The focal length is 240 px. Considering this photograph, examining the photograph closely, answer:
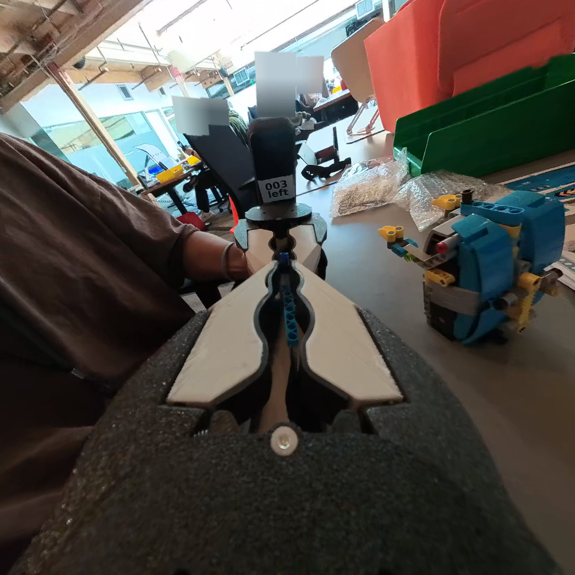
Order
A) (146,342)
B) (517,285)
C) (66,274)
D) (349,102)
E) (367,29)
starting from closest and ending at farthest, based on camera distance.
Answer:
(517,285)
(66,274)
(146,342)
(367,29)
(349,102)

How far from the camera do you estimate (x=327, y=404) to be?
7.0cm

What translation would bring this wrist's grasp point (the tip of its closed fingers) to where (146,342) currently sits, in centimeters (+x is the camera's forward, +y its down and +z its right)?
(22.2, 10.1, -21.8)

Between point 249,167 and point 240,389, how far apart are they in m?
1.55

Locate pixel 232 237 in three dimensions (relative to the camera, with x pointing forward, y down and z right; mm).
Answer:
(2730, -561, -622)

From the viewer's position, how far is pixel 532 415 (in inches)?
6.52

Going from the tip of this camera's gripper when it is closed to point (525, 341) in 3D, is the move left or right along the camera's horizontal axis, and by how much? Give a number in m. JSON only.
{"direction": "right", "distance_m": 0.200}

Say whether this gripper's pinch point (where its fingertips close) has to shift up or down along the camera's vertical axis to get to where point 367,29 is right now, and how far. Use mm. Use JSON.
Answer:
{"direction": "up", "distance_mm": 842}

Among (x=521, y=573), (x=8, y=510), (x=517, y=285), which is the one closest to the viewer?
(x=521, y=573)

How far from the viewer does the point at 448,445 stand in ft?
0.18

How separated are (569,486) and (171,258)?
1.626ft

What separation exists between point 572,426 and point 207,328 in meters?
0.23

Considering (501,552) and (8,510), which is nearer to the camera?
(501,552)

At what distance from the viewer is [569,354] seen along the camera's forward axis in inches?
7.24

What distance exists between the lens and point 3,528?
18.8 cm

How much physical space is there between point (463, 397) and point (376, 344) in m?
0.17

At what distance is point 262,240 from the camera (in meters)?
0.22

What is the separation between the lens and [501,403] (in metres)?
0.18

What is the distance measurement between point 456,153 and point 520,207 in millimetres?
322

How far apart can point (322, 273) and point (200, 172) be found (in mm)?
3498

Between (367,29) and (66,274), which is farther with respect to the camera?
(367,29)

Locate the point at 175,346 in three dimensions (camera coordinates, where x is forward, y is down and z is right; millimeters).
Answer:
(79, 19, -37)

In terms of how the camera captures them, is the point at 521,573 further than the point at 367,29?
No

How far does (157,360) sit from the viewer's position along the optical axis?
7.4cm

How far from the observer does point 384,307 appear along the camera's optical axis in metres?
0.28

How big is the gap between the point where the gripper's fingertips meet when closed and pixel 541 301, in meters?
0.25

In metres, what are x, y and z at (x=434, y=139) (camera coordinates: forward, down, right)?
(0.382, -0.235, 0.234)
